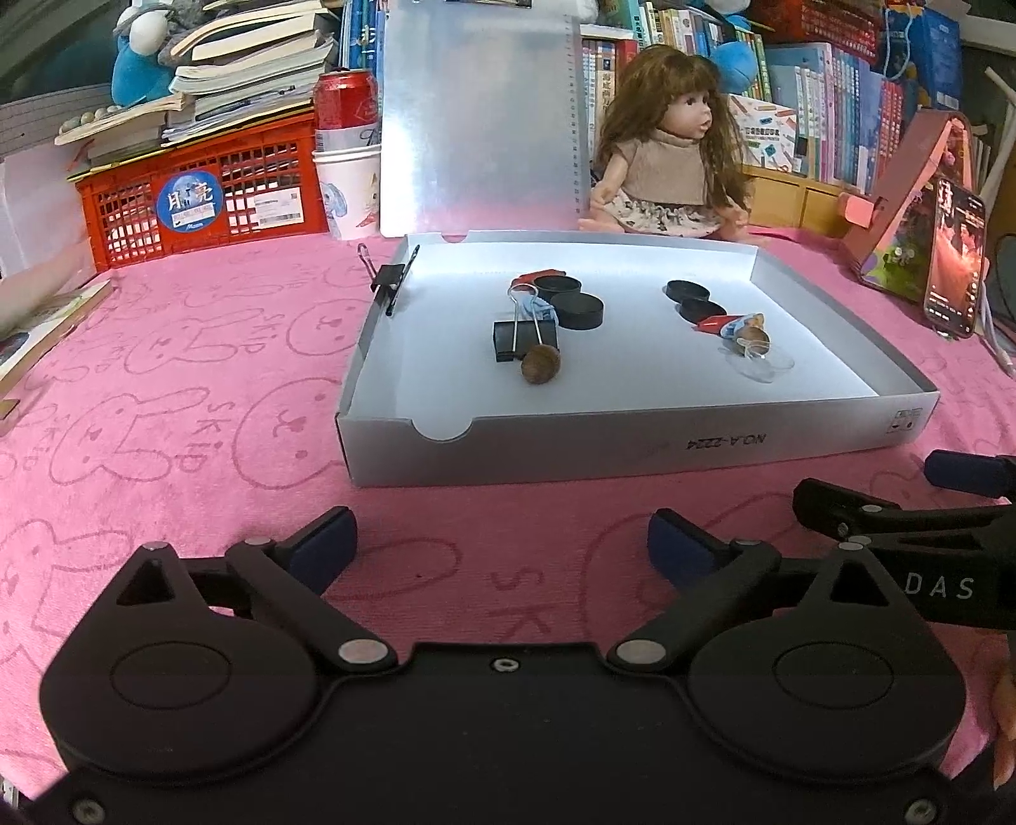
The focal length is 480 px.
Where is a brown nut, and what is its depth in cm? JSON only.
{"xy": [541, 365], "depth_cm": 22.5}
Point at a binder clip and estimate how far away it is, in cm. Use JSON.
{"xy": [524, 334], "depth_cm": 24.8}
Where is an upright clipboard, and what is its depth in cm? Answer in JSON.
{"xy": [479, 120], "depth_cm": 44.1}
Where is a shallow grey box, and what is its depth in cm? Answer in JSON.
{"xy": [572, 438], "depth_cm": 16.6}
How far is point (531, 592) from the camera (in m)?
0.14
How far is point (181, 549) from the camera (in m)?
0.14
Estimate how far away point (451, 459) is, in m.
0.17
